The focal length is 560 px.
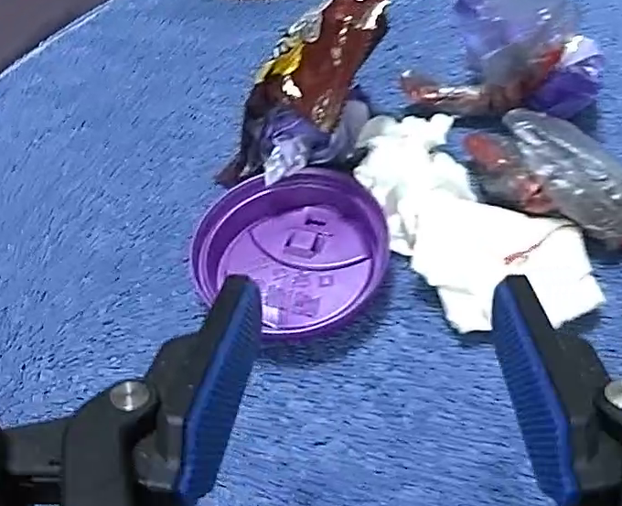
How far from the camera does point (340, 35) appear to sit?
213mm

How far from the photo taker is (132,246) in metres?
0.259

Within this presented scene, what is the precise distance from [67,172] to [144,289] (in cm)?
10.4

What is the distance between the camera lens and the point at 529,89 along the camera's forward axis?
0.248m

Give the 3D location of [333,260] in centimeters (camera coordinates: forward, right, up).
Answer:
(23.3, 0.9, -0.3)

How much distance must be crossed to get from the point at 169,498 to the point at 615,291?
0.641 feet

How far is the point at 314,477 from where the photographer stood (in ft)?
0.602

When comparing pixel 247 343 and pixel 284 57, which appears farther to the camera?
pixel 284 57

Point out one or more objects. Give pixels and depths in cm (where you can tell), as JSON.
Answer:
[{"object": "tabletop", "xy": [38, 183], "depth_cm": 29.5}, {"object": "torn brown snack wrapper", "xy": [327, 73], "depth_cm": 21.7}, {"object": "purple plastic lid", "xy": [292, 253], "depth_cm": 23.7}, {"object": "purple-and-clear wrapper", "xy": [523, 55]}, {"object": "crumpled clear plastic wrapper", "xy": [596, 188]}, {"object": "crumpled white tissue", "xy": [468, 238], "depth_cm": 21.5}]

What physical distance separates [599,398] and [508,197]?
0.159 meters

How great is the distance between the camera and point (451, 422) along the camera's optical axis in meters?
0.188

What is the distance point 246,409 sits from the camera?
0.203 metres

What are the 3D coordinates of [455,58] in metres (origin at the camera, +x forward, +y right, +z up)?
(0.316, 0.087, 0.116)

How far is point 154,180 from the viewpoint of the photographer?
0.285 m

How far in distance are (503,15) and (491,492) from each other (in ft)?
0.646

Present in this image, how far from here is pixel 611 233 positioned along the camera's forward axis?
20.5cm

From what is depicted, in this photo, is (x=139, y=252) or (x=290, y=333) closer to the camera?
(x=290, y=333)
